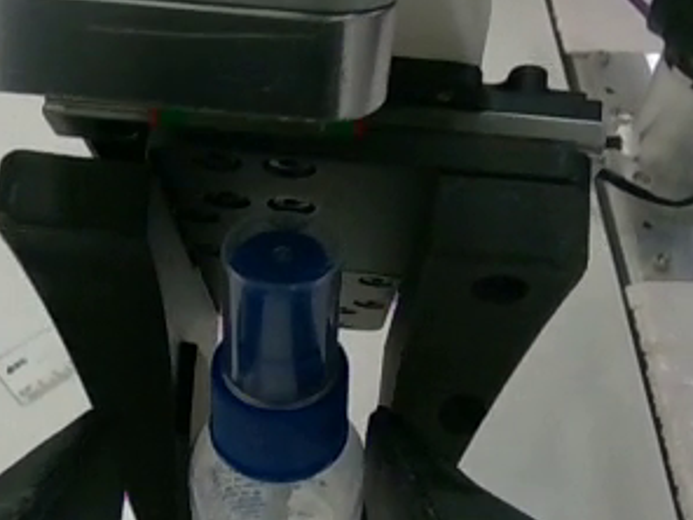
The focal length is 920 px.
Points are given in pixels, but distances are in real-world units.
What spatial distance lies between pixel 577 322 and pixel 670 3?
0.175 metres

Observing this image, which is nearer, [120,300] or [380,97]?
[380,97]

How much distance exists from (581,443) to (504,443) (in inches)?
1.58

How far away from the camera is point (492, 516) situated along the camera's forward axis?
0.320 ft

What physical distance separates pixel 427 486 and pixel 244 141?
0.182 ft

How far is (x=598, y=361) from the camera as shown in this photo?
50.9cm

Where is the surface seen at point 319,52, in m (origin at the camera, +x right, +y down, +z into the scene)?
(-0.003, -0.019, 0.085)

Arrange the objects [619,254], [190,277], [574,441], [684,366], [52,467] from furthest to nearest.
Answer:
[619,254], [684,366], [574,441], [190,277], [52,467]

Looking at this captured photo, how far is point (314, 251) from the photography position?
13.4 cm

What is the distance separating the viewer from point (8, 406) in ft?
1.500

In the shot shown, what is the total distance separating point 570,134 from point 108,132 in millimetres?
64

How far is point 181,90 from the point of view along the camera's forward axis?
87mm

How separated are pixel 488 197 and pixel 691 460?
0.394 metres

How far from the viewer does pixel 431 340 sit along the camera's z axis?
145 millimetres

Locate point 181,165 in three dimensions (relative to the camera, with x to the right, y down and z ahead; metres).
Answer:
(-0.025, -0.014, 0.139)

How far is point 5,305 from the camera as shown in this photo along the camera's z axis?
1.631ft

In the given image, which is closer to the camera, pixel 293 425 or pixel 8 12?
pixel 8 12

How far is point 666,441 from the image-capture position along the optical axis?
47.8cm

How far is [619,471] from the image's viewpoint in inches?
18.36

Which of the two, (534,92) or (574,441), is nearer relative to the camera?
(534,92)

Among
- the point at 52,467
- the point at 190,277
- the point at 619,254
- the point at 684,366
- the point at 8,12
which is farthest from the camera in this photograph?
the point at 619,254

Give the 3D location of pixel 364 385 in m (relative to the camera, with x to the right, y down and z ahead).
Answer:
(0.009, 0.066, 0.482)

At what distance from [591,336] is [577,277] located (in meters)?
0.404
